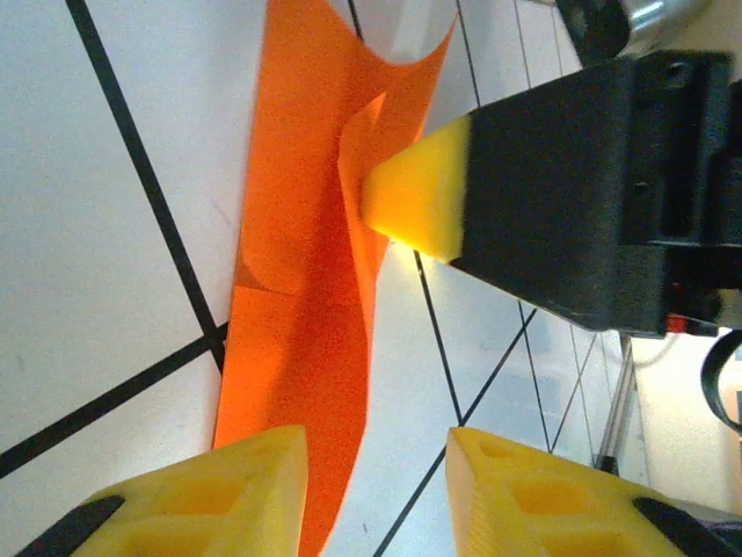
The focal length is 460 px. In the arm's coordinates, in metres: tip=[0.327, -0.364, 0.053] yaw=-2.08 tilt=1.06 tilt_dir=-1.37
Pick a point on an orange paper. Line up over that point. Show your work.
Orange paper: pixel (302, 267)
Where the gripper would land: (244, 427)
Error right in the picture ≈ 0.019 m
Error up in the picture ≈ 0.045 m
Picture right, in the arm's axes = (cos(yaw), sin(yaw)) = (cos(-2.08), sin(-2.08)) = (-0.487, -0.873)
Picture up, in the arm's axes = (-sin(yaw), cos(yaw)) = (0.873, -0.487)
Move = error right × picture right + error up × picture up = 0.019 × (-0.487, -0.873) + 0.045 × (0.873, -0.487) = (0.030, -0.039) m
Goal = tip + move = (0.327, -0.364) + (0.030, -0.039) = (0.357, -0.403) m
Distance to move = √(0.030² + (-0.039)²) = 0.049 m
Lined up to begin with (within 0.02 m)? 0.049 ≥ 0.02, so no
